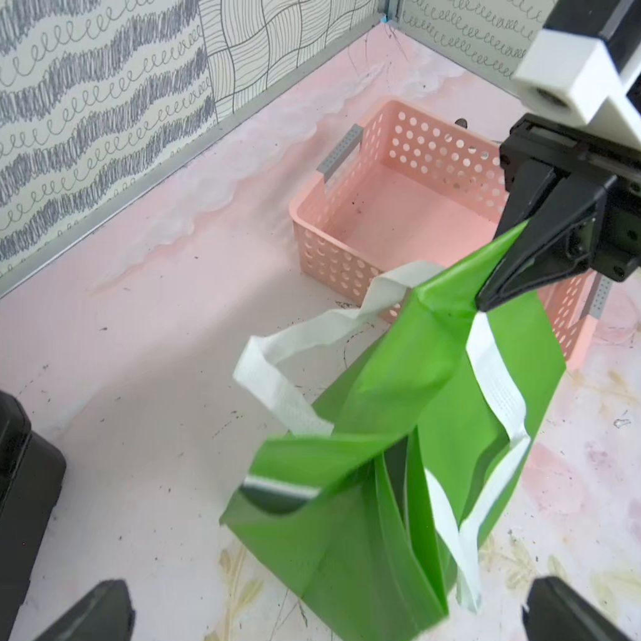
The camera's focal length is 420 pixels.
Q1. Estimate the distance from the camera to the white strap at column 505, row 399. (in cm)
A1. approx. 28.2 centimeters

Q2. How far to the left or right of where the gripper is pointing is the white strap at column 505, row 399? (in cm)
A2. 11.9 centimeters to the right

